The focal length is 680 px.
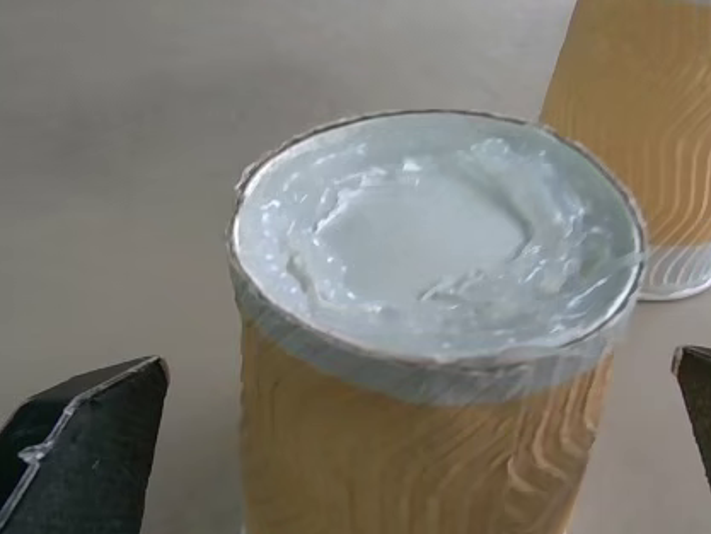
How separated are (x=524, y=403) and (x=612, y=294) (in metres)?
0.02

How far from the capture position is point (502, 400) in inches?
3.12

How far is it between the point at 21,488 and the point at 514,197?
2.92 inches

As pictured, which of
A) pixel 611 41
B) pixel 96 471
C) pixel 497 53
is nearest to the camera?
pixel 96 471

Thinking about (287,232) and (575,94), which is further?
(575,94)

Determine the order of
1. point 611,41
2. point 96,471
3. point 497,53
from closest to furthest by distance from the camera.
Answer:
point 96,471 → point 611,41 → point 497,53

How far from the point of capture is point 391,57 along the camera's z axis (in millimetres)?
299

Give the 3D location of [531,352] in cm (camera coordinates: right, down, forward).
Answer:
(2.0, 1.0, 7.8)

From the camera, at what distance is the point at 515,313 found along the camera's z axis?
0.269 feet

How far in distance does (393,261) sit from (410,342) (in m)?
0.01

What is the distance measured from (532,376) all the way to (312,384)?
0.03 metres

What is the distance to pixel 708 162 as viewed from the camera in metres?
0.18

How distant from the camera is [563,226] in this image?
0.10 m

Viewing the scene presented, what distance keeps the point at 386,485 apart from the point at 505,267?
0.03m

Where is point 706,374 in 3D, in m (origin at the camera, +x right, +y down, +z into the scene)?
(0.048, 0.015, 0.091)

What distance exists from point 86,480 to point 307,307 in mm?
31

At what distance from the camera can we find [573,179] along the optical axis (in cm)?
10.3

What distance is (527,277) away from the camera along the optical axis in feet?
0.29

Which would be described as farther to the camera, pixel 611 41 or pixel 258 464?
pixel 611 41

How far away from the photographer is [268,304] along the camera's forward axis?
82 millimetres

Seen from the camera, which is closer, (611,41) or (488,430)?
(488,430)

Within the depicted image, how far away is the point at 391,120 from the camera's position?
0.367 ft

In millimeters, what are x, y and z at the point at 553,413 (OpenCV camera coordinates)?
(25, 19, 85)
